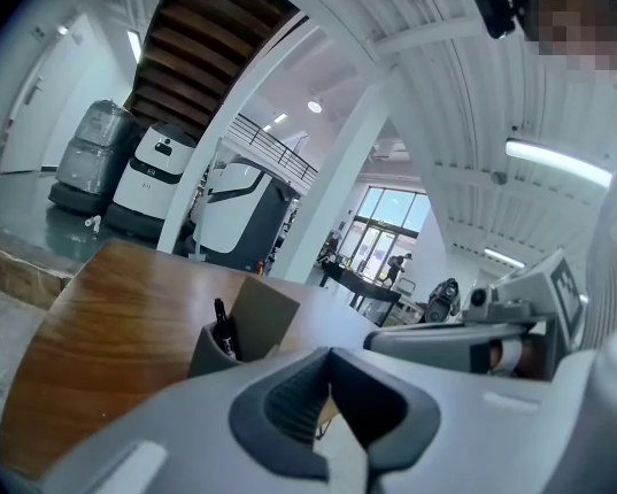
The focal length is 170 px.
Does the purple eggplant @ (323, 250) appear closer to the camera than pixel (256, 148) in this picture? This image doesn't seem to have a purple eggplant in it.
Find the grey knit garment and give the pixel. This image doesn't seem to have a grey knit garment in it.
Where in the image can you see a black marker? (223, 326)
